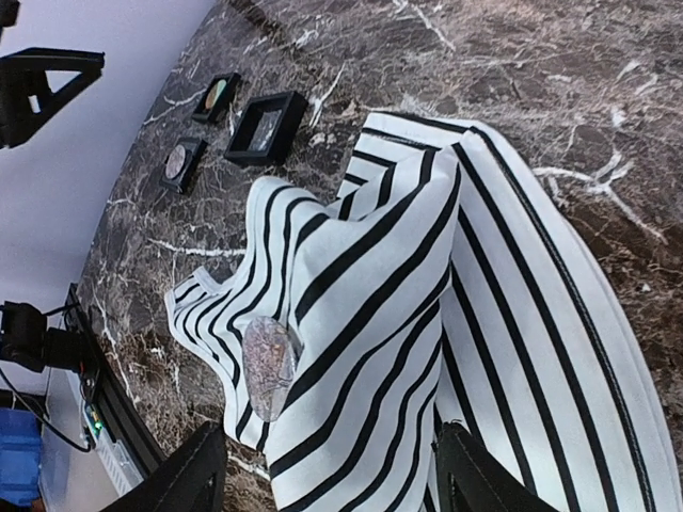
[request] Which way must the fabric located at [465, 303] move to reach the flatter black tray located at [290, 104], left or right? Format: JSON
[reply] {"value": "left"}
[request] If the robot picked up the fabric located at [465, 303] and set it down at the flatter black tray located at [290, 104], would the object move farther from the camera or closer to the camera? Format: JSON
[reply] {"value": "farther"}
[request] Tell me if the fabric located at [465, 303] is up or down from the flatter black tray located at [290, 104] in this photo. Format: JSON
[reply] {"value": "down"}
